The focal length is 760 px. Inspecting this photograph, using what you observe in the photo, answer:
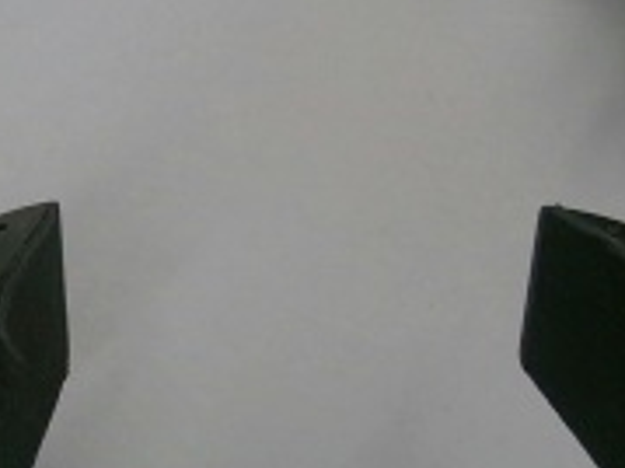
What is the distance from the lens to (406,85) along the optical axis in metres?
0.26

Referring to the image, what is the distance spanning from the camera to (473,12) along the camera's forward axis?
0.990ft

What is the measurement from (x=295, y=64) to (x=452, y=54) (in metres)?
0.07

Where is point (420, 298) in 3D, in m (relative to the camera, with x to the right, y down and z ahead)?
(0.030, 0.018, 0.220)

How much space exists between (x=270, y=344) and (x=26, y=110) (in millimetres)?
84

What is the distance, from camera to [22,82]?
185 millimetres

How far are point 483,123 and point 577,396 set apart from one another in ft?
0.61

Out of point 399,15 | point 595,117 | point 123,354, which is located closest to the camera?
point 123,354

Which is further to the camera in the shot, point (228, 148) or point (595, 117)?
point (595, 117)

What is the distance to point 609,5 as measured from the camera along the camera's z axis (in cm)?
35.9

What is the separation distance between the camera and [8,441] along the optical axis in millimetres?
77

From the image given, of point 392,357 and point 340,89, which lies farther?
point 340,89

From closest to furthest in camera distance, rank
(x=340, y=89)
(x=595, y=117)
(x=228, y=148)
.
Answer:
(x=228, y=148) → (x=340, y=89) → (x=595, y=117)

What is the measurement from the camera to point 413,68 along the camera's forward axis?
26.7 cm

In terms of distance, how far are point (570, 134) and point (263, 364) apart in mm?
171

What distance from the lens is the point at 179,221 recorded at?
190 mm

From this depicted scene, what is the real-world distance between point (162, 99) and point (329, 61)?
0.214 feet

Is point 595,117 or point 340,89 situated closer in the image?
point 340,89

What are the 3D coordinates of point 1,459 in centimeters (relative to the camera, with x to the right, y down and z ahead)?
(-3.2, 2.3, 7.4)

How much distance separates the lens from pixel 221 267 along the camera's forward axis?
19.0 cm

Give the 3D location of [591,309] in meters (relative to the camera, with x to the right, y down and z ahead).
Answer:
(0.033, 0.009, 0.096)

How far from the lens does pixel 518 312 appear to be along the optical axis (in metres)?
0.24

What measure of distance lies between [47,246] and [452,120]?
194 mm
